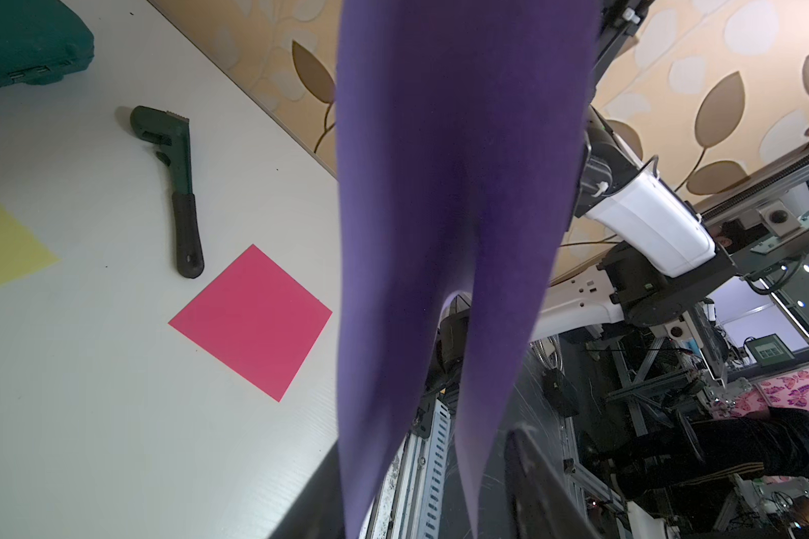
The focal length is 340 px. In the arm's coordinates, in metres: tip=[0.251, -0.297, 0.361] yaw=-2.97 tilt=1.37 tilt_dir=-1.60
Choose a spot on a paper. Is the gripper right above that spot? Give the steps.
Paper: at (255, 319)
Where the gripper would land: (435, 446)
Offset right in the picture ≈ 0.007 m, after correcting for the viewing angle (in raw pixels, the point is left of the landing spot)
Offset up in the picture ≈ 0.227 m
Picture right, in the arm's axes = (cos(yaw), sin(yaw)) = (cos(-2.97), sin(-2.97)) = (-0.985, -0.171)
Picture up, in the arm's axes = (-sin(yaw), cos(yaw)) = (0.171, -0.985)
Move = offset right × picture right + offset up × picture up = 0.007 × (-0.985, -0.171) + 0.227 × (0.171, -0.985) = (0.032, -0.225) m
Target = tip + move = (0.251, -0.297) + (0.032, -0.225) = (0.283, -0.522) m
Length of the move = √(0.032² + (-0.225)²) = 0.227 m
Lined up (within 0.02 m)? 0.227 ≥ 0.02, so no
